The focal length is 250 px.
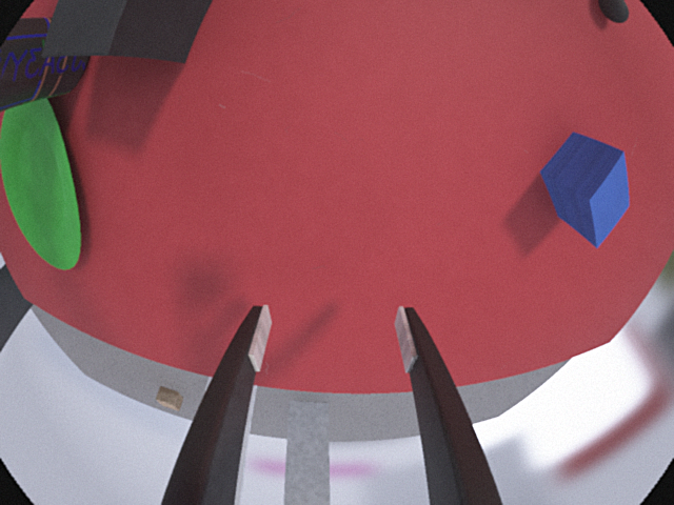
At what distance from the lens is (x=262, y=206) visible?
0.127 m

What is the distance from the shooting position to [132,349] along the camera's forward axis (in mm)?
221

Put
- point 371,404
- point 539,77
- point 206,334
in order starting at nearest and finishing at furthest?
point 539,77
point 206,334
point 371,404

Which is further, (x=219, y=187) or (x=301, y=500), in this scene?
(x=301, y=500)

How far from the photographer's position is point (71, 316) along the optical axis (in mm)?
195

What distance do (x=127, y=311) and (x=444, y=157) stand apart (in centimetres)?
29.5

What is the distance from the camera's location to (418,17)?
7.2cm

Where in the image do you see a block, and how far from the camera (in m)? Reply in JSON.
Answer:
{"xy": [588, 185], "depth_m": 0.079}

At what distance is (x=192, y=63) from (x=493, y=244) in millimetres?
208

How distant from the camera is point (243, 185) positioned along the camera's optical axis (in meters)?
0.119

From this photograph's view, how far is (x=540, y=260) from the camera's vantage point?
0.507ft

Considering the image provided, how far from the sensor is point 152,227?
0.425 feet

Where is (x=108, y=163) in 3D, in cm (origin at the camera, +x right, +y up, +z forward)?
(-14.6, 5.7, 10.1)

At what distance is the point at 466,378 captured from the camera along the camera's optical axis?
0.262 meters

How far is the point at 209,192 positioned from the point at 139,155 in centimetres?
5.3

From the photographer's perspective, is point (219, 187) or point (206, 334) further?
point (206, 334)

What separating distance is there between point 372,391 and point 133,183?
0.307 m

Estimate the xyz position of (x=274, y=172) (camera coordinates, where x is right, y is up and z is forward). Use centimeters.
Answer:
(-3.2, 4.1, 11.6)
